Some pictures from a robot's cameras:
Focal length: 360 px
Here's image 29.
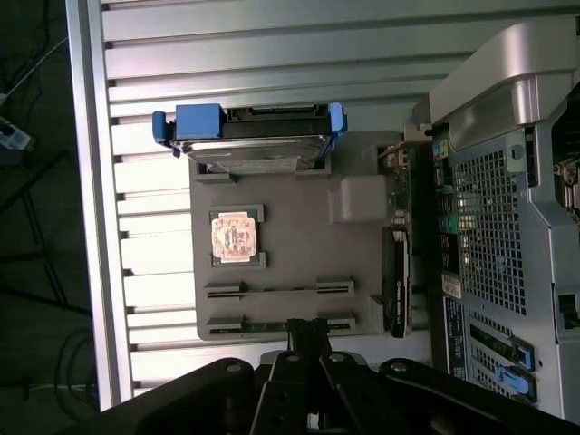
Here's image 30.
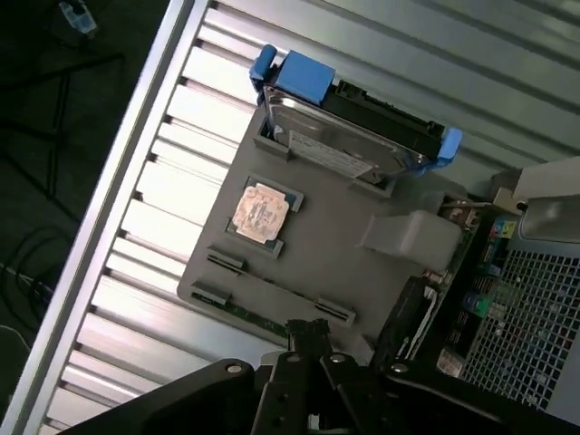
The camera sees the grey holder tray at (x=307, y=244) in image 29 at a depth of 14.2 inches.
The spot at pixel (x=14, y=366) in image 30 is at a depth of 46.9 inches.
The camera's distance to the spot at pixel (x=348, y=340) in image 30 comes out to 13.1 inches.
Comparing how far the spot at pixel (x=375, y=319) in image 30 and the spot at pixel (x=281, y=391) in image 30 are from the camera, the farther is the spot at pixel (x=375, y=319) in image 30.
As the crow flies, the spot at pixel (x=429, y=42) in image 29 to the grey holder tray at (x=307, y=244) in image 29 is 9.6 inches.
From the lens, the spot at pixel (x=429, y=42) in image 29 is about 14.4 inches away.
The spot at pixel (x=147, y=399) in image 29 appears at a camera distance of 3.3 inches.
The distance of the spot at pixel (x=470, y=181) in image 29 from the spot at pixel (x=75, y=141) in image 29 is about 49.0 inches.
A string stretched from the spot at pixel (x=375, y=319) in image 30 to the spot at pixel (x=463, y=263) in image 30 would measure 3.9 inches.
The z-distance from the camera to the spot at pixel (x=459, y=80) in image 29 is 10.2 inches.
